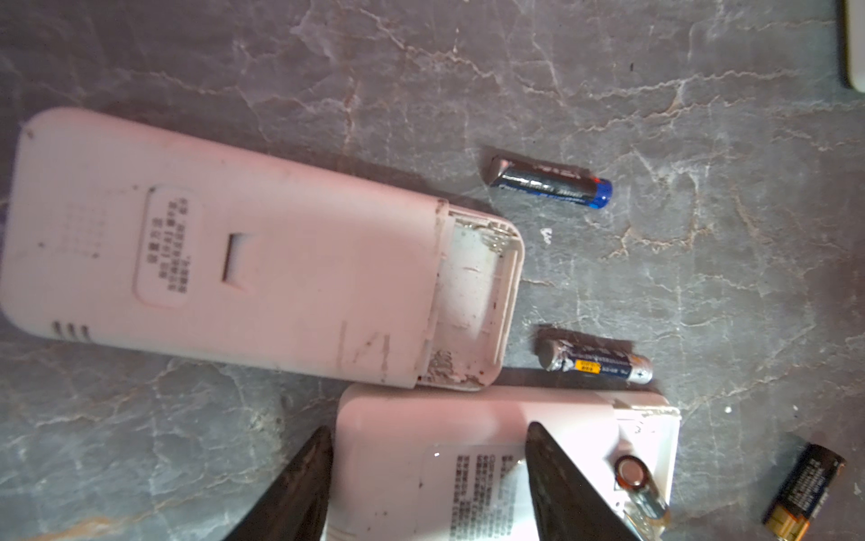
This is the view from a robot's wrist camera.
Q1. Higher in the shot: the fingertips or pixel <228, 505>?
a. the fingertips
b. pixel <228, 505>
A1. a

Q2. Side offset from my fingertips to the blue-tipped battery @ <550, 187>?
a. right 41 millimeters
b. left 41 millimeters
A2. a

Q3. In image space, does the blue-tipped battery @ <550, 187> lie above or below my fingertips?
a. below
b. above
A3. b

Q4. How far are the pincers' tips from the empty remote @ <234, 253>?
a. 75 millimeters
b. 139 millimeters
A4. a

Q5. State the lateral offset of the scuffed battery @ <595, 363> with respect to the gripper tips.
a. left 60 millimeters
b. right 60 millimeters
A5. b

